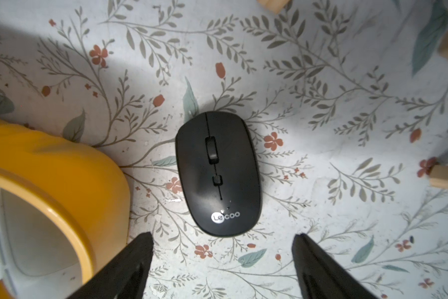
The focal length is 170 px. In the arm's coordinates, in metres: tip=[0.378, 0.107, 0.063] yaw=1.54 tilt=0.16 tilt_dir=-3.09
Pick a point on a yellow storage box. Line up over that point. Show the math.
Yellow storage box: pixel (78, 179)
Going straight down, the gripper lands at: (226, 204)
Error right in the picture ≈ -0.093 m
Error up in the picture ≈ 0.027 m
Picture right, in the arm's axes = (cos(yaw), sin(yaw)) = (cos(1.54), sin(1.54)) = (0.031, 1.000)
Picture up, in the arm's axes = (-sin(yaw), cos(yaw)) = (-1.000, 0.031)
Move = error right * picture right + error up * picture up = -0.093 * (0.031, 1.000) + 0.027 * (-1.000, 0.031) = (-0.030, -0.092) m
New position = tip + move = (0.378, 0.107) + (-0.030, -0.092) = (0.348, 0.015) m
Length of the move = sqrt((-0.030)^2 + (-0.092)^2) = 0.097 m
Lined up before the move (within 0.02 m)? 0.097 >= 0.02, so no
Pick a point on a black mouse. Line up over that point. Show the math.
Black mouse: pixel (217, 173)
Going straight down, the gripper lands at: (226, 204)
Error right in the picture ≈ -0.007 m
Error up in the picture ≈ 0.022 m
Picture right, in the arm's axes = (cos(yaw), sin(yaw)) = (cos(1.54), sin(1.54)) = (0.031, 1.000)
Picture up, in the arm's axes = (-sin(yaw), cos(yaw)) = (-1.000, 0.031)
Move = error right * picture right + error up * picture up = -0.007 * (0.031, 1.000) + 0.022 * (-1.000, 0.031) = (-0.022, -0.006) m
New position = tip + move = (0.378, 0.107) + (-0.022, -0.006) = (0.356, 0.101) m
Length of the move = sqrt((-0.022)^2 + (-0.006)^2) = 0.023 m
Lined up before the move (within 0.02 m)? 0.023 >= 0.02, so no
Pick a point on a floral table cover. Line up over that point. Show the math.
Floral table cover: pixel (341, 124)
Going straight down, the gripper lands at: (226, 204)
Error right in the picture ≈ 0.090 m
Error up in the picture ≈ 0.054 m
Picture right, in the arm's axes = (cos(yaw), sin(yaw)) = (cos(1.54), sin(1.54)) = (0.031, 1.000)
Picture up, in the arm's axes = (-sin(yaw), cos(yaw)) = (-1.000, 0.031)
Move = error right * picture right + error up * picture up = 0.090 * (0.031, 1.000) + 0.054 * (-1.000, 0.031) = (-0.051, 0.092) m
New position = tip + move = (0.378, 0.107) + (-0.051, 0.092) = (0.327, 0.199) m
Length of the move = sqrt((-0.051)^2 + 0.092^2) = 0.105 m
Lined up before the move (within 0.02 m)? 0.105 >= 0.02, so no
